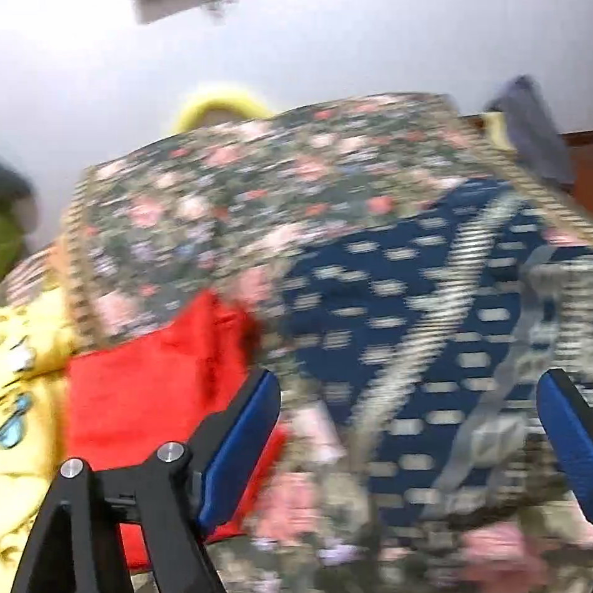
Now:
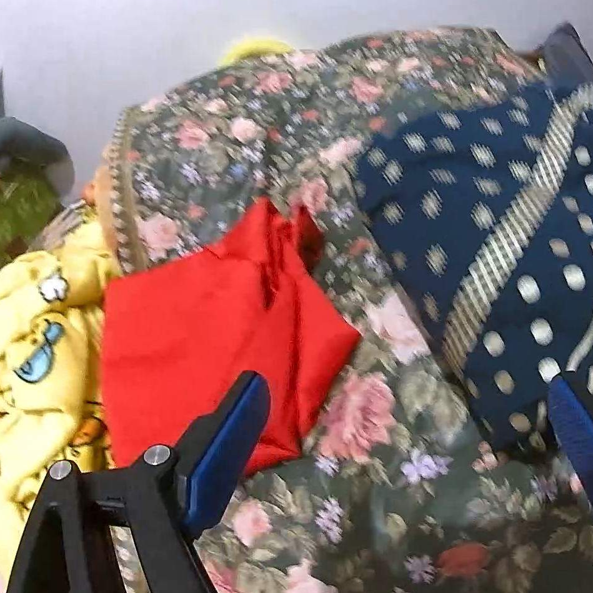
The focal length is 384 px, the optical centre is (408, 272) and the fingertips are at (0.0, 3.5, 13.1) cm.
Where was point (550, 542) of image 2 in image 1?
out of view
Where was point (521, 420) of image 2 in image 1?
[411, 529]
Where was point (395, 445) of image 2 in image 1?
[321, 533]
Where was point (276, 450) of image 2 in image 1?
[222, 527]
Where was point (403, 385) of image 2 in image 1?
[327, 483]
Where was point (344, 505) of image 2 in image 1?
[281, 578]
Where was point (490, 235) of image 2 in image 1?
[385, 379]
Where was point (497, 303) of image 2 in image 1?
[383, 435]
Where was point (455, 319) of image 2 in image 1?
[357, 447]
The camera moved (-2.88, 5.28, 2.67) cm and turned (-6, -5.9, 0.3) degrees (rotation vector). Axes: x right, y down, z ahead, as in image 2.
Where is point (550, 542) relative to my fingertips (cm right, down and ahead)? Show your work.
Match in image 1: out of view, so can't triangulate
Estimated depth ≈ 13.6 cm
Right of the camera ≈ 6.6 cm
Down from the camera ≈ 12.5 cm
From the fingertips = (right, down, depth) - fingertips = (6.6, 12.5, 13.6) - (0.0, 3.5, 13.1) = (6.6, 9.0, 0.5) cm
Would closing now pinch that exact spot? no
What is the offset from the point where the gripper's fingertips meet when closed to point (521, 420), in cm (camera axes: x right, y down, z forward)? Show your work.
Match in image 1: (411, 529)
Lens distortion: too large to triangulate
Estimated depth ≈ 16.0 cm
Right of the camera ≈ 5.1 cm
Down from the camera ≈ 6.8 cm
From the fingertips = (right, down, depth) - fingertips = (5.1, 6.8, 16.0) - (0.0, 3.5, 13.1) = (5.1, 3.3, 2.9) cm
Would closing now pinch that exact spot? no
